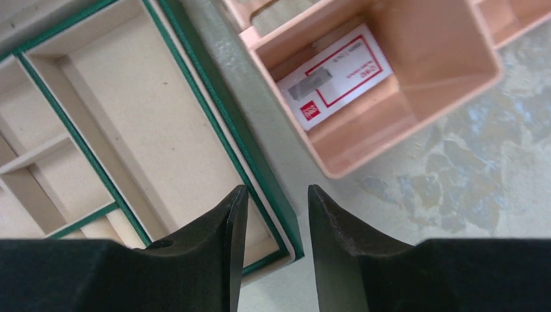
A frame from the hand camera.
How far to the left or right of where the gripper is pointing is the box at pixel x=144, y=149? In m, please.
Left 0.076 m
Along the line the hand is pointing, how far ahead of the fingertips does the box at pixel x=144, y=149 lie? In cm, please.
2.3 cm
